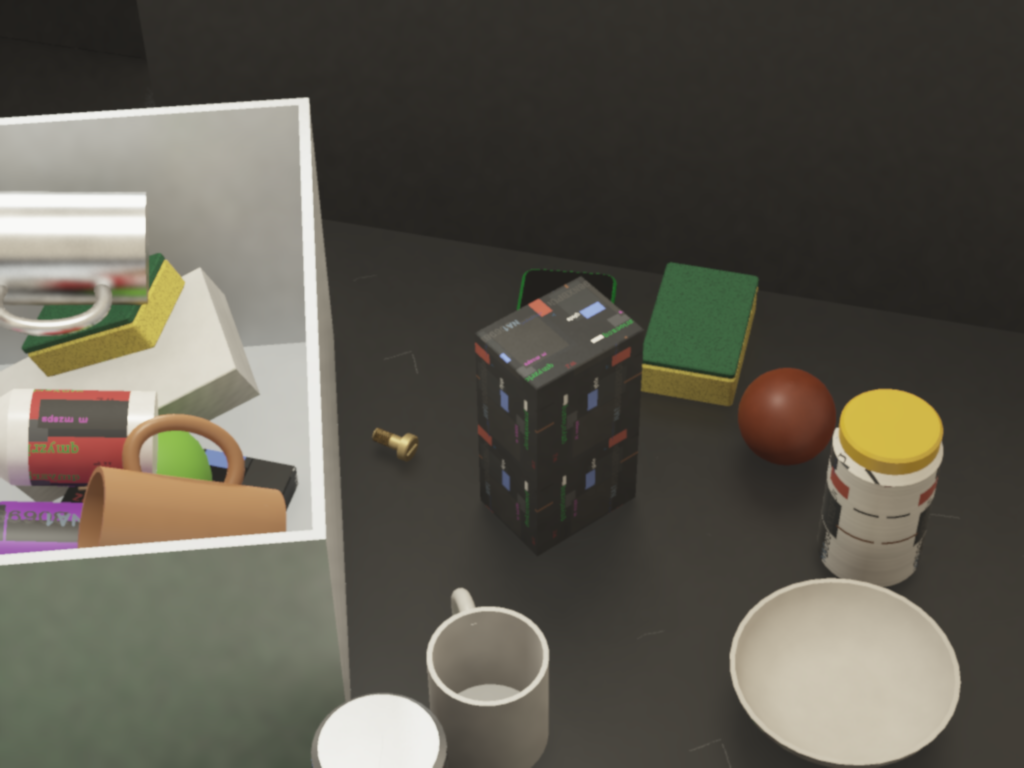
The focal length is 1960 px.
For this image, is the mug at <489, 672> less than 0.5 m away from the camera? (Y/N) N
what depth is the bolt at <398, 443> at
In meters, please. Number only. 1.36
How far do you reckon the mug at <489, 672> is from the bowl at <844, 673>? In meters, please. Number only. 0.22
Is it the surface at <142, 101> or the sponge at <698, 333> that's farther from the camera? surface at <142, 101>
What's the camera depth reading for the surface at <186, 450>? In meters, please. Number only. 1.24
Please tell me the depth of the bowl at <844, 673> as seen from the camera. In meters, please. Number only. 1.23
